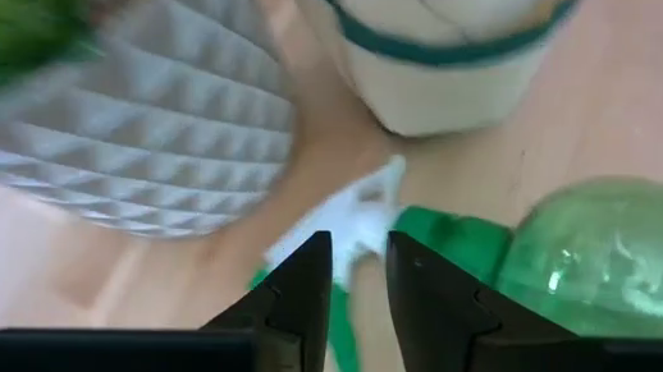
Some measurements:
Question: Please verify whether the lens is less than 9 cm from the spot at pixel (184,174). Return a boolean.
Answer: False

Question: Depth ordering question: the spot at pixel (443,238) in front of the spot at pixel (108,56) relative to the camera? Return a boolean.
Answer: False

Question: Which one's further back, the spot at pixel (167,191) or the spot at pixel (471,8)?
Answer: The spot at pixel (167,191).

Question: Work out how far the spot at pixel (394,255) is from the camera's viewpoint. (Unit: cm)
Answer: 9.5 cm.

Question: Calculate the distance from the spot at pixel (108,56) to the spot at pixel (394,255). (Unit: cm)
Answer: 8.5 cm.

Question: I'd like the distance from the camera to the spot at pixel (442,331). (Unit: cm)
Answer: 7.0 cm.

